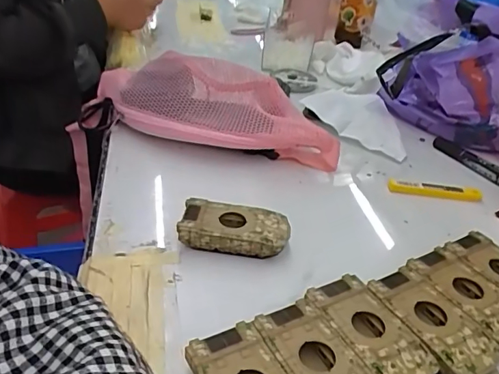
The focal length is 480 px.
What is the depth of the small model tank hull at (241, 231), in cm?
43.9
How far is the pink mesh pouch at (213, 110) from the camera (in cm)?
58.7
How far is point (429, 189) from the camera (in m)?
0.543
